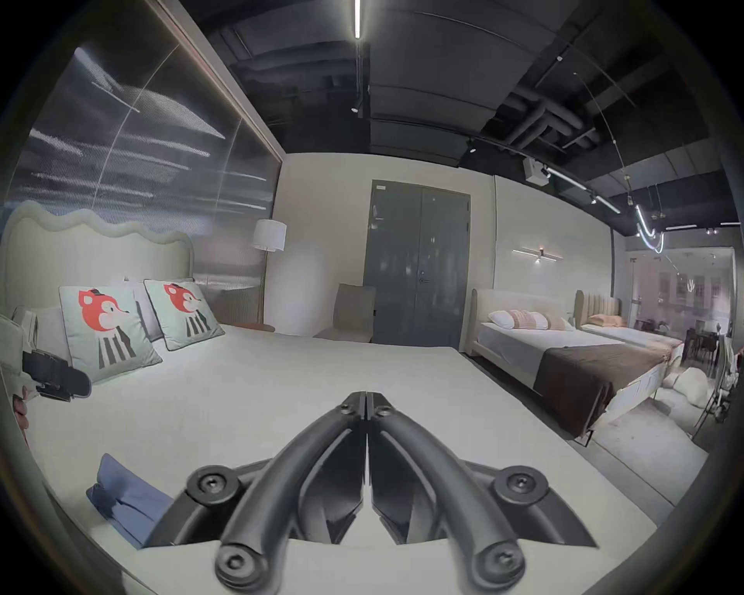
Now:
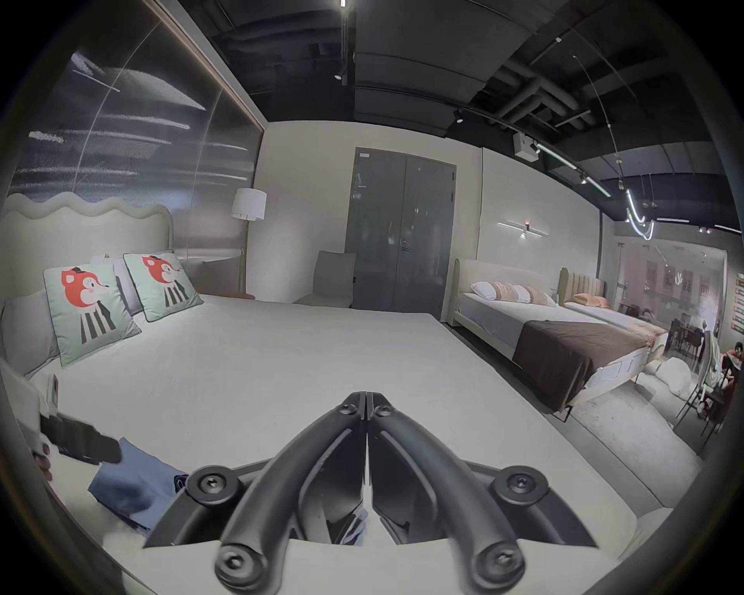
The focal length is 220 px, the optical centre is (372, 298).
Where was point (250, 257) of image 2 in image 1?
[269, 288]
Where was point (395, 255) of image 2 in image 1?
[413, 286]
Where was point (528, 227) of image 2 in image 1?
[542, 252]
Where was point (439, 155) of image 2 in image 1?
[453, 185]
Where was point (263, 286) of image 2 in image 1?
[283, 318]
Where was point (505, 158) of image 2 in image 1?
[516, 184]
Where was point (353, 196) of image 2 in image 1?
[370, 228]
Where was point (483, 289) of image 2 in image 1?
[501, 318]
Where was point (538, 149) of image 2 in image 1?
[549, 173]
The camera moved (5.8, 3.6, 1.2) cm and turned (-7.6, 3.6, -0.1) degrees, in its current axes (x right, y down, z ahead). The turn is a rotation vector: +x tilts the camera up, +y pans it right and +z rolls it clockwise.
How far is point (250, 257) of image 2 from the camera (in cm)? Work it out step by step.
In image 1: (269, 288)
Lens distortion: too large to triangulate
Depth by eye: about 264.4 cm
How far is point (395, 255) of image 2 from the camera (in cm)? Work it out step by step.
In image 1: (413, 286)
Lens distortion: small
Without the rotation = (413, 286) rotated by (7.6, -3.6, 0.1) degrees = (399, 257)
Shift in x = 399 - 395 = 4 px, too small to triangulate
Depth by eye: about 289.7 cm
